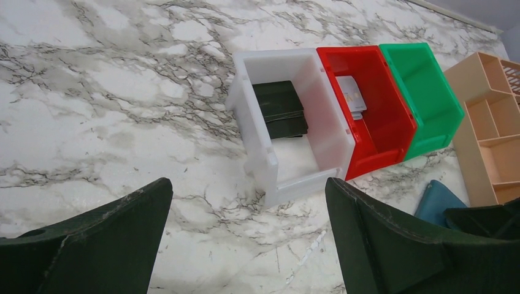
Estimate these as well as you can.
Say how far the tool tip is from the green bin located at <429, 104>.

about 44.5 cm

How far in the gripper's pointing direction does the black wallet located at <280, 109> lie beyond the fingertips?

about 20.4 cm

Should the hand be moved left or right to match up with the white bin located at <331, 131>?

right

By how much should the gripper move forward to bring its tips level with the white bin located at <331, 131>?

about 15.9 cm

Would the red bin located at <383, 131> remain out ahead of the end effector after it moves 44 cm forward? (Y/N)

N

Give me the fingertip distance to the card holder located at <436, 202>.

about 41.7 cm

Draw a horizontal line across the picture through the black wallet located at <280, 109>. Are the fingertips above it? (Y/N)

N

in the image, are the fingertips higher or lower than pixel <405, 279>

higher

